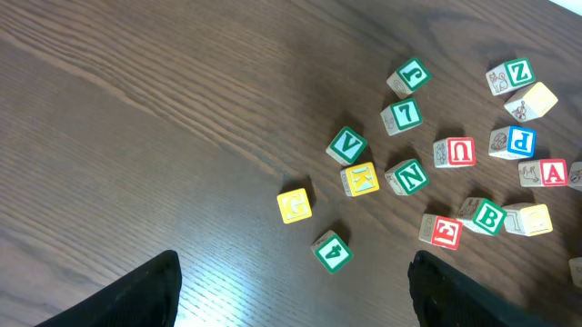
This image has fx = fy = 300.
distance left right from fingers to the small green-lettered wooden cube at pixel (330, 249) (inches)? right 1.5 inches
Find the depth of the yellow-faced cube at pixel (294, 205). Measure in inches. about 11.9 inches
How far forward must the end effector still travel before its fingertips draw level with the small green-lettered wooden cube at pixel (330, 249) (inches)? about 6.3 inches
